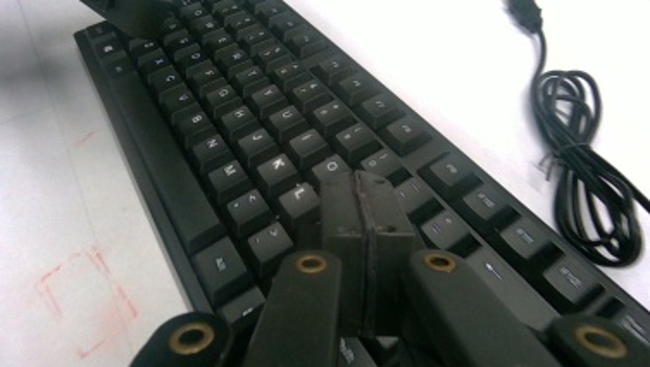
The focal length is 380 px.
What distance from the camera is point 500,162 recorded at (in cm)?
18.8

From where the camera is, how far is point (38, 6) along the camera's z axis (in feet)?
0.925

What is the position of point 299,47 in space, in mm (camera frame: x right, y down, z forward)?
(-15, -76, 209)

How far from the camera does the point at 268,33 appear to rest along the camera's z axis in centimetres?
21.8

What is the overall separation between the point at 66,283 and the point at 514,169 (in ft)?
0.688

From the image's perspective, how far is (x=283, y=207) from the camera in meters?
0.150

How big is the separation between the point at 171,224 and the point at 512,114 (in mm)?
184

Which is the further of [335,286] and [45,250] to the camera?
[45,250]

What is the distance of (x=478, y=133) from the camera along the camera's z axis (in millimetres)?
200

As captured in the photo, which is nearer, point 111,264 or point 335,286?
point 335,286

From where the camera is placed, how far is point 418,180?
0.156m

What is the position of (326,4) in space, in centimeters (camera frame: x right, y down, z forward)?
(0.1, -13.1, 27.3)

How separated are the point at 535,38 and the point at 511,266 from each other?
18.2cm

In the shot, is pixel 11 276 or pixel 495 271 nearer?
pixel 495 271

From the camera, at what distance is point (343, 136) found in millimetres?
169

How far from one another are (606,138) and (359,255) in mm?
189

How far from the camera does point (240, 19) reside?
0.228m
